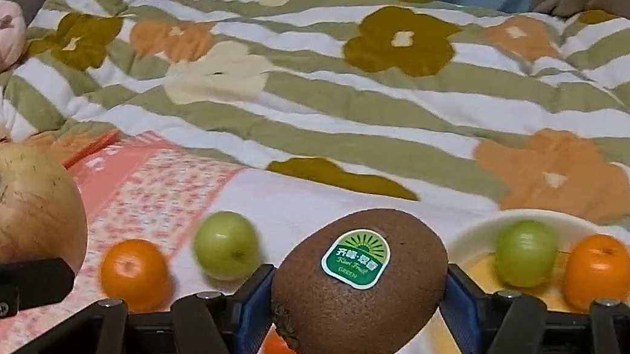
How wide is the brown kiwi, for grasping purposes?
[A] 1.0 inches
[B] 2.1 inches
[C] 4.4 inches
B
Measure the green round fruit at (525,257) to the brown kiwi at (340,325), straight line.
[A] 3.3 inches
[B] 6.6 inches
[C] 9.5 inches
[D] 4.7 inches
C
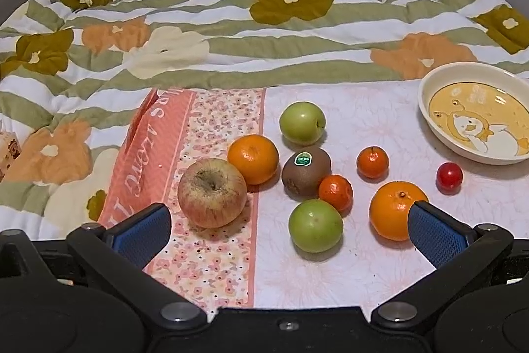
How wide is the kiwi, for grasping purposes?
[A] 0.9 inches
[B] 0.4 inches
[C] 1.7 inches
C
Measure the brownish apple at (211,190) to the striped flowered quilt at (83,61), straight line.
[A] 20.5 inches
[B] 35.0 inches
B
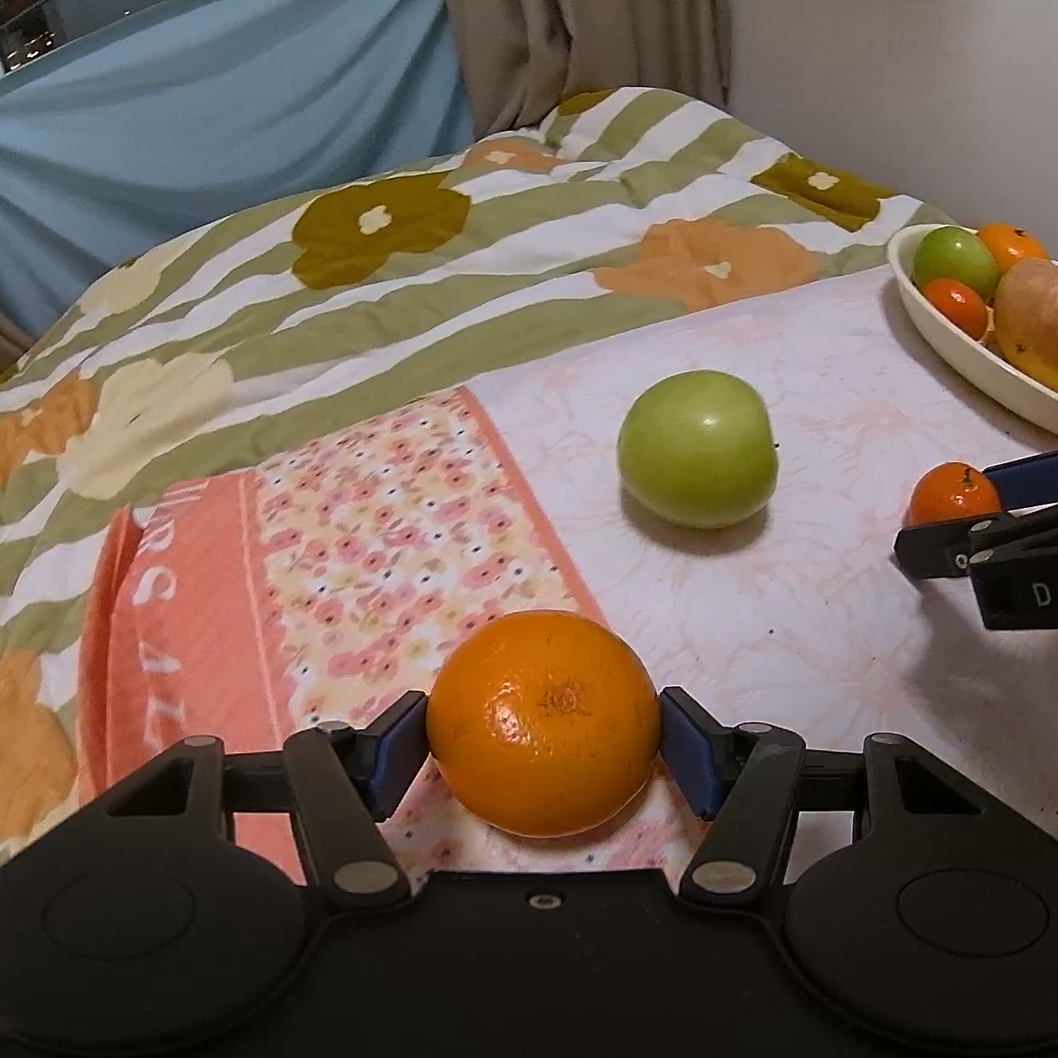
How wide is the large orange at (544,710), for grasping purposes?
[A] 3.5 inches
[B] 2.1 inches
B
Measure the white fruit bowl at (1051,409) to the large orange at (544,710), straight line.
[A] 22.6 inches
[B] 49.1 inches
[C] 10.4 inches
C
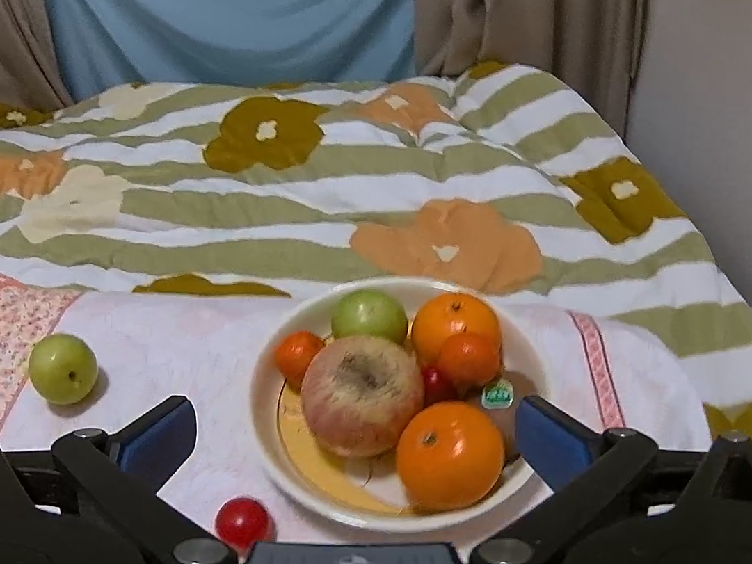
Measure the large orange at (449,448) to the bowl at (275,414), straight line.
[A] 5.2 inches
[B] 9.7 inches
A
